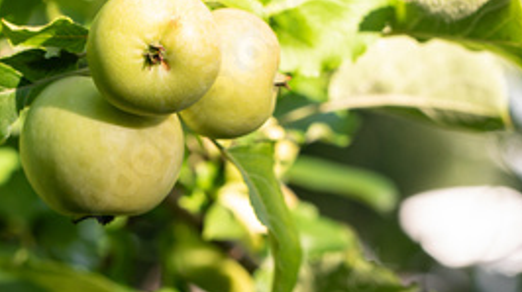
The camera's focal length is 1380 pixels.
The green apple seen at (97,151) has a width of 56 mm.
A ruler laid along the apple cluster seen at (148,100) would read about 99 mm.
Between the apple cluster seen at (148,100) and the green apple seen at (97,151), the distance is 30 mm.
